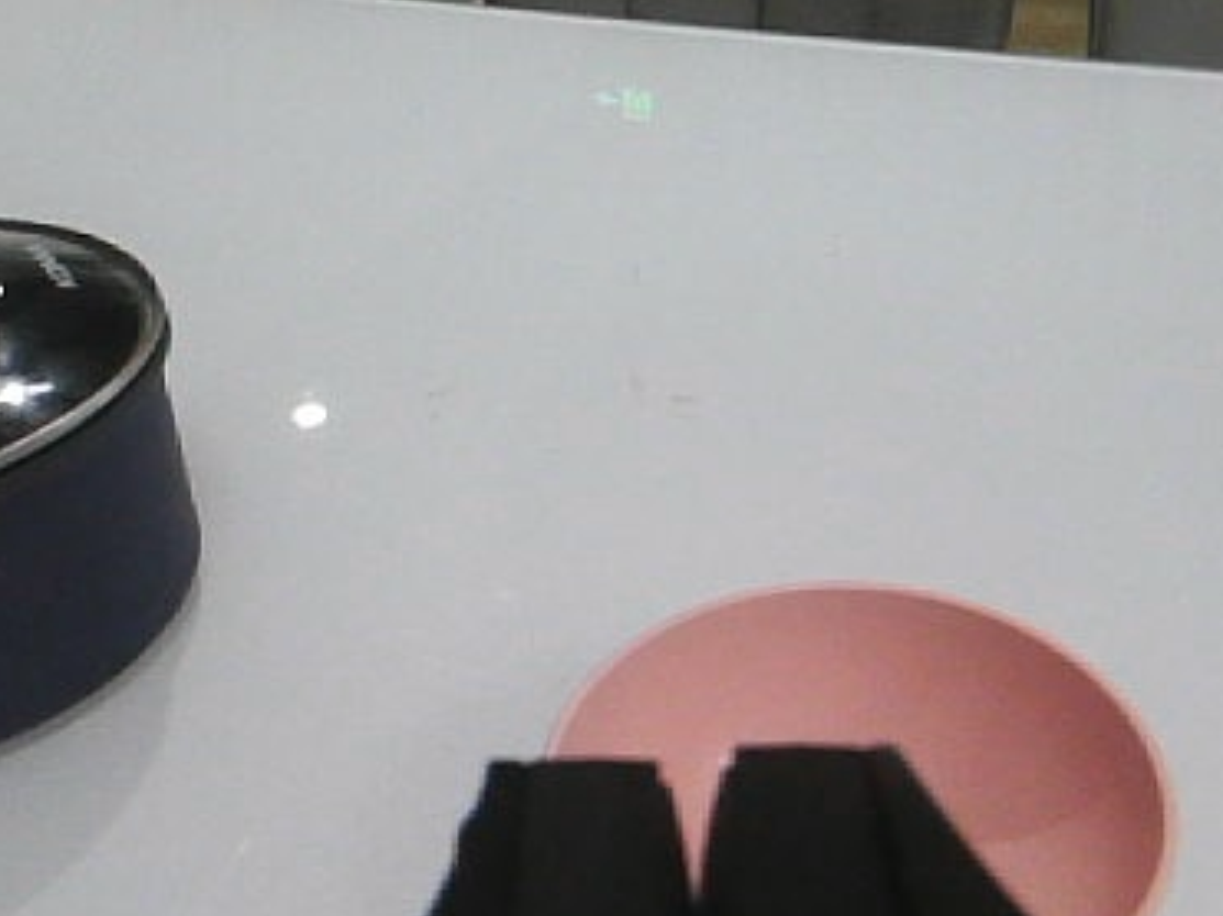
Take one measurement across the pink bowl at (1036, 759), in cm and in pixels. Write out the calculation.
Physical size ≈ 13.0 cm
Edge pixels: (604, 666), (1174, 832)
Apparent size = √((1174 − 604)² + (832 − 666)²) = 594 px
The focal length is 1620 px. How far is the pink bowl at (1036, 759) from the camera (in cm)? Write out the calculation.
Depth = focal length × physical size ÷ apparent size = 1620 × 13.0 ÷ 594 = 35.5 cm
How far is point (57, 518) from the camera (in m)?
0.43
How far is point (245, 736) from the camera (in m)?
0.45
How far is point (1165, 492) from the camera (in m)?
0.53
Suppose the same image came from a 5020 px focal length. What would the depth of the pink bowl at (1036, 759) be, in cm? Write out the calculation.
Depth = focal length × physical size ÷ apparent size = 5020 × 13.0 ÷ 594 = 109.9 cm
